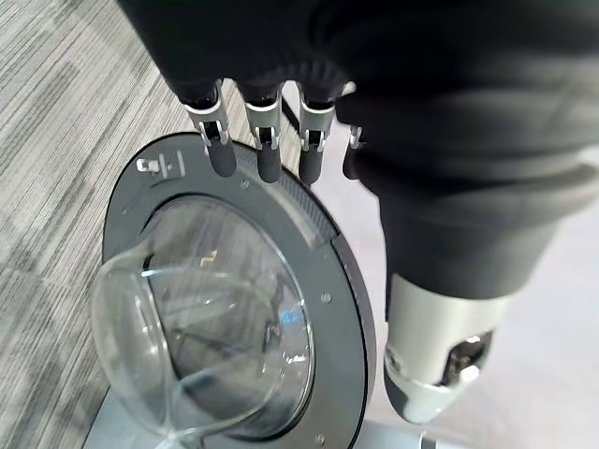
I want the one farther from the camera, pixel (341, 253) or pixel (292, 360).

pixel (292, 360)

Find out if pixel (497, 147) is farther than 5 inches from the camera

No.

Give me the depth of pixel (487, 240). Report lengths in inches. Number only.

2.5

